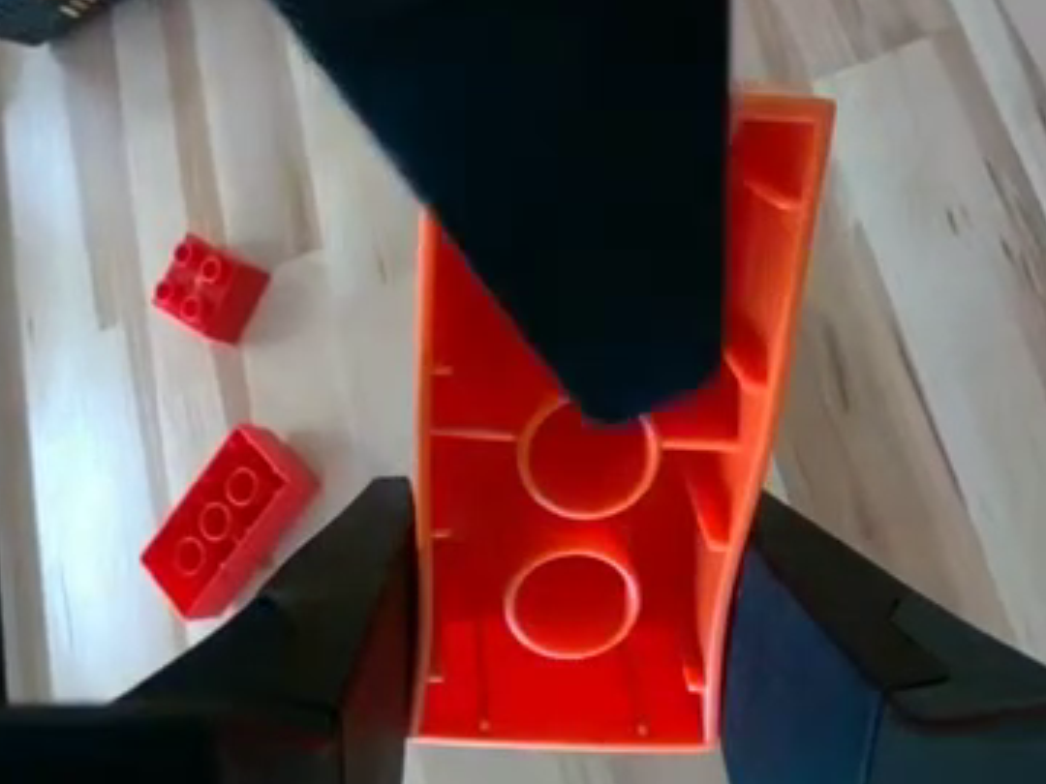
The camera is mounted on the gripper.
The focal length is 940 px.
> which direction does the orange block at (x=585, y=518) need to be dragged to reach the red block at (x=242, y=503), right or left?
left
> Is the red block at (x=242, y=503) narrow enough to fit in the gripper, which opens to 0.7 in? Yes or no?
no
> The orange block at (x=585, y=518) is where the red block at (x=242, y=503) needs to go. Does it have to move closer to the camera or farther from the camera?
closer
